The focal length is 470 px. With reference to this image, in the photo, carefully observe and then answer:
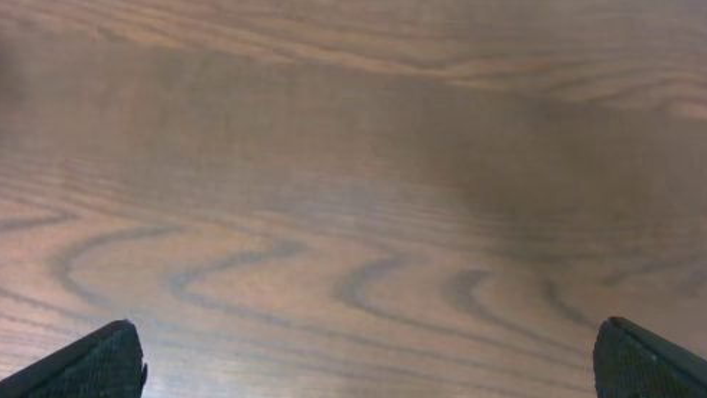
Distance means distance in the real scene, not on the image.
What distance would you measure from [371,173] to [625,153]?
0.244 metres

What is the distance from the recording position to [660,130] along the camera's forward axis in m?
0.447

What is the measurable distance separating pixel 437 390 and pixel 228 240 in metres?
0.208

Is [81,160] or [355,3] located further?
[355,3]

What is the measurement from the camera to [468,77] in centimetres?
45.9

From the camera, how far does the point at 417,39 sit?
0.471 m

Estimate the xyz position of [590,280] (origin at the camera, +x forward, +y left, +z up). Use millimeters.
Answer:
(399, -204, -70)

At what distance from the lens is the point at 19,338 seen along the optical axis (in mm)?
370

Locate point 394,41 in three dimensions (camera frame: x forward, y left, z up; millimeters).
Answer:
(469, -42, 161)

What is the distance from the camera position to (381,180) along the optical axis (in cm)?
42.1

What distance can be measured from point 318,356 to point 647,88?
1.351 feet

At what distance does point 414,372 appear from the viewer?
0.371 meters

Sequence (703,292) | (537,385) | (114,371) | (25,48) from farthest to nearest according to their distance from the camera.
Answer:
(25,48) → (703,292) → (537,385) → (114,371)

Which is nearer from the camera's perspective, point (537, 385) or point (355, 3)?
point (537, 385)

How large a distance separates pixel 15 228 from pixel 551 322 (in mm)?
456

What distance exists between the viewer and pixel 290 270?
39.4 cm

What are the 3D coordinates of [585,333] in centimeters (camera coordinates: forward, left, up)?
(38.5, -19.1, -11.1)

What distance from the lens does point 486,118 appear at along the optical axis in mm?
445

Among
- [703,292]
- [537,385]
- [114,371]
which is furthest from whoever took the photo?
[703,292]

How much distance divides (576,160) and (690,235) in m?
0.119

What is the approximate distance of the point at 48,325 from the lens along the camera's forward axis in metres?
0.373

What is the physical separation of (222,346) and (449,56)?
0.340 meters

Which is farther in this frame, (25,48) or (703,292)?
(25,48)
